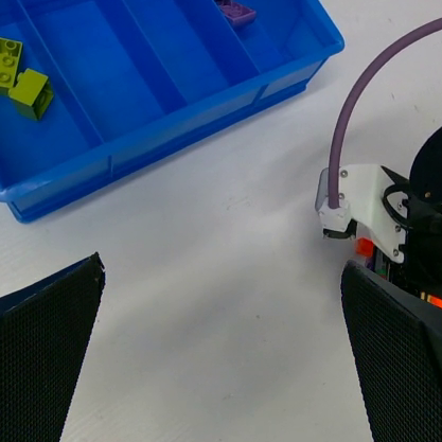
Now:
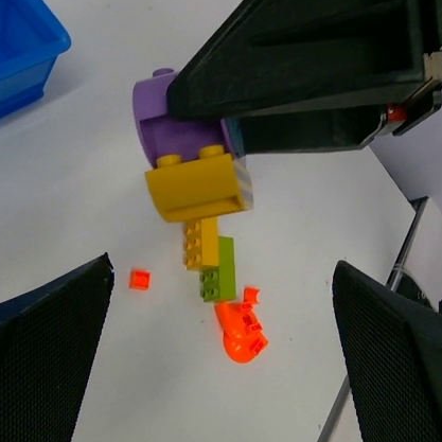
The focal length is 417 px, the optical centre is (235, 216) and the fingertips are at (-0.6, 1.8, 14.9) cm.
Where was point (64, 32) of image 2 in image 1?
[340, 37]
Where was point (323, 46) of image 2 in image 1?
out of view
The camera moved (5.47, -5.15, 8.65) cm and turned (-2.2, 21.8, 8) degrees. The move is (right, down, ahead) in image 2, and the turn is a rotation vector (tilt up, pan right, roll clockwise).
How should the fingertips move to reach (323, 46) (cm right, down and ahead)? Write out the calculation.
In image 1: out of view, so can't triangulate
Depth ≈ 13.3 cm
Right of the camera = (x − centre x) × depth / focal length = (323 − 235) × 13.3 / 417 = 2.8 cm
Down from the camera = (y − centre y) × depth / focal length = (46 − 216) × 13.3 / 417 = -5.4 cm
Offset = (right, down, depth) − fingertips = (2.8, -5.4, 13.3) − (-0.6, 1.8, 14.9) = (3.4, -7.2, -1.6) cm
Between the fingers? no
